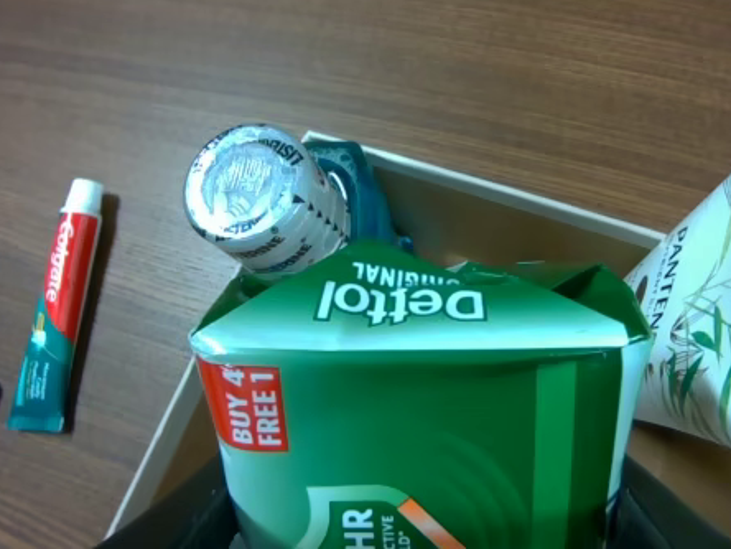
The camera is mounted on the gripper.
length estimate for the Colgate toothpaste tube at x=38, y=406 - 14.4 cm
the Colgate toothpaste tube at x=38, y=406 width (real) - 2.3 cm
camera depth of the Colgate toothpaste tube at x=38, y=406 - 28.7 cm
